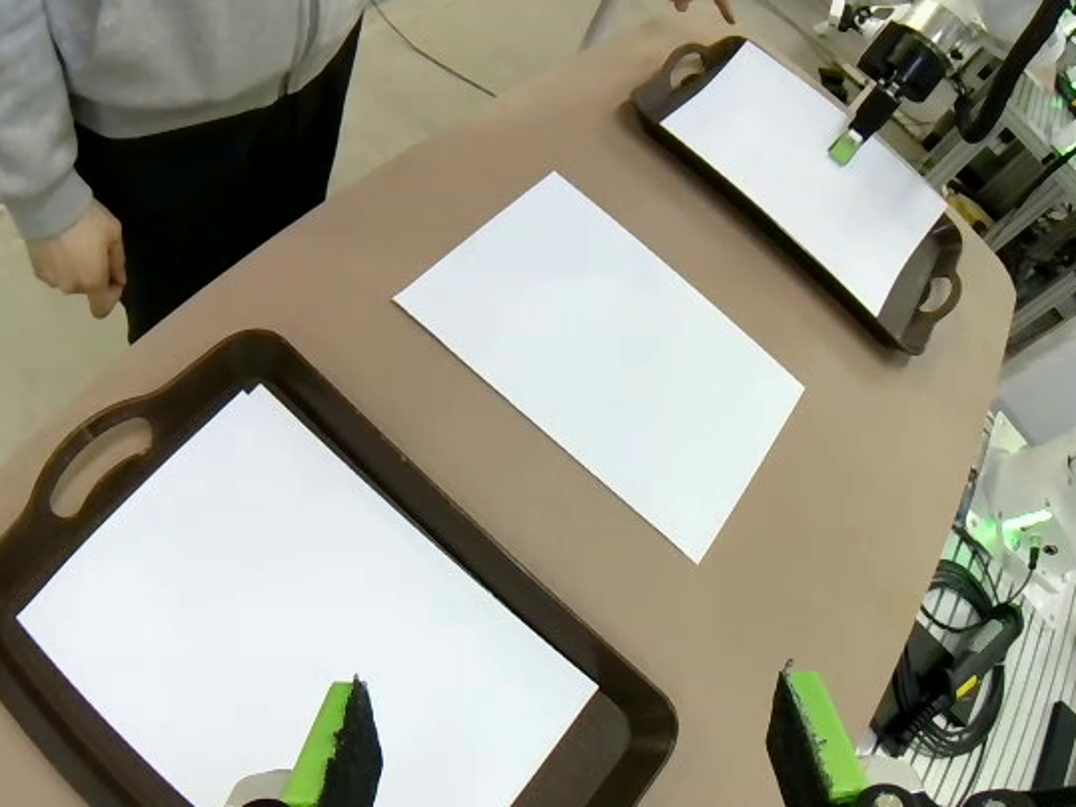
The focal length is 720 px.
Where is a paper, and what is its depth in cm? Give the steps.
Position in the image: (563, 312)
Opposite edges: (473, 233), (752, 476)
Size in pixels = √((752 - 473)² + (476 - 233)²) = 370 px
True size ≈ 29.4 cm
Depth = focal length × true size / size in pixels = 720 × 29.4 / 370 = 57.2 cm
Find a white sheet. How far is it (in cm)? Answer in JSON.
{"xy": [759, 122], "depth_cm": 73.0}
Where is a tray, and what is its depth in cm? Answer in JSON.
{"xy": [607, 758], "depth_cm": 43.8}
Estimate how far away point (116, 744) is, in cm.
33.9
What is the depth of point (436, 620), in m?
0.433
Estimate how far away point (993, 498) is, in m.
0.829
